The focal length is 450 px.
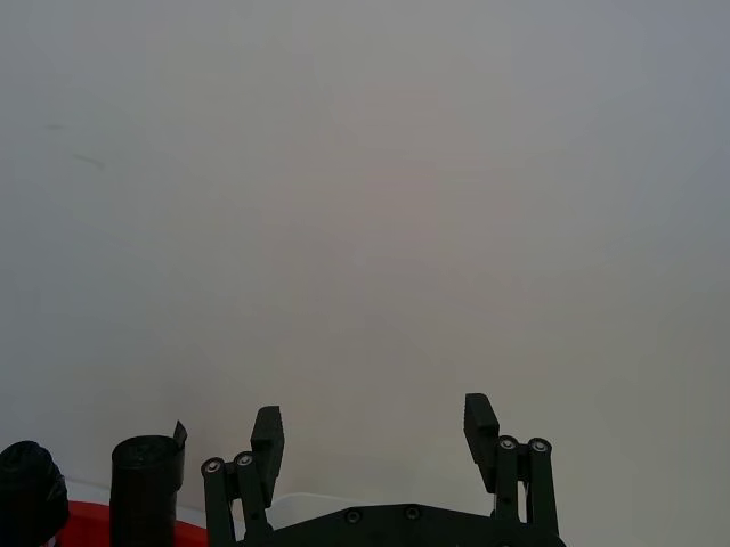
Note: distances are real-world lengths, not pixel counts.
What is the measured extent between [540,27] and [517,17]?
0.018 metres

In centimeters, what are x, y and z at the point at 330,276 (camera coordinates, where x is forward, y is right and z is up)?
(39.3, -2.8, -0.2)

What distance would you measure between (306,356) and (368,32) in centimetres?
27.7

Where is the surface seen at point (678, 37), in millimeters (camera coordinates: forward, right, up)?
(310, 220, 165)

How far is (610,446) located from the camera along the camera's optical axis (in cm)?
40.2

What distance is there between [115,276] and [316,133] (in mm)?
234

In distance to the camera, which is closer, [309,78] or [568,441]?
[309,78]

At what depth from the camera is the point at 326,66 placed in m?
0.348

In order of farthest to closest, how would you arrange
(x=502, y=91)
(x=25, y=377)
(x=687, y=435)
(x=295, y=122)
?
1. (x=25, y=377)
2. (x=687, y=435)
3. (x=295, y=122)
4. (x=502, y=91)

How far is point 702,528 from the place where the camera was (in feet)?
1.352

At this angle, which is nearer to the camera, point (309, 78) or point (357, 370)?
point (309, 78)

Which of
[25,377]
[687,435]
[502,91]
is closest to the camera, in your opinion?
[502,91]

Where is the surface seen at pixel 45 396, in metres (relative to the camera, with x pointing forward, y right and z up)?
(0.468, -0.334, -0.129)

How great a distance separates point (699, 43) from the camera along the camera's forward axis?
0.310 metres

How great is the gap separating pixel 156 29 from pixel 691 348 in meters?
0.509

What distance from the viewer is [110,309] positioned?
431 mm

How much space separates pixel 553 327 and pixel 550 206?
0.338ft

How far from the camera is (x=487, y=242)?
1.206 feet

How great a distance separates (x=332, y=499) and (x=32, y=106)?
1.402 feet

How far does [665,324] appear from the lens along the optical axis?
367 millimetres

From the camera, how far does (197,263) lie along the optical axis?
407 mm

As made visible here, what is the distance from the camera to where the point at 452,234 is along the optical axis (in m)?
0.370

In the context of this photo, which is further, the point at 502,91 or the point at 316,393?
the point at 316,393
